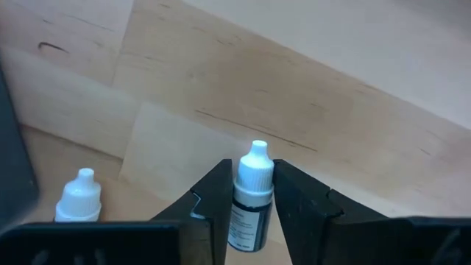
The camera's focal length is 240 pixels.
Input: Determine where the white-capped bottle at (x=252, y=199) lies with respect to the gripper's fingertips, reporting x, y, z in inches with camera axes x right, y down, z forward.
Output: [-0.1, 0.3, -0.6]
